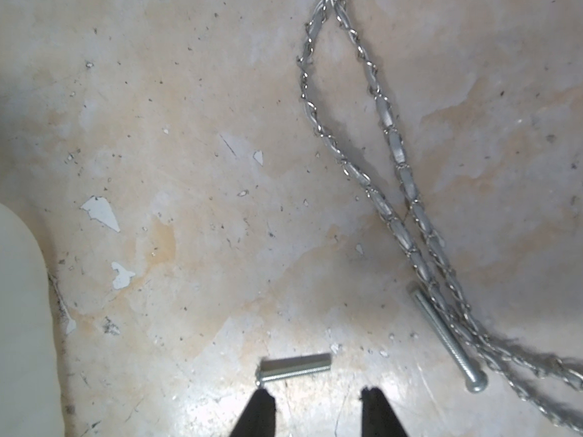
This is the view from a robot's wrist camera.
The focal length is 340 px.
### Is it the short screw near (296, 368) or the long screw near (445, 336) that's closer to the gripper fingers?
the short screw

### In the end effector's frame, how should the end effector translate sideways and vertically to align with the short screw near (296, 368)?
0.001 m to the left and 0.028 m down

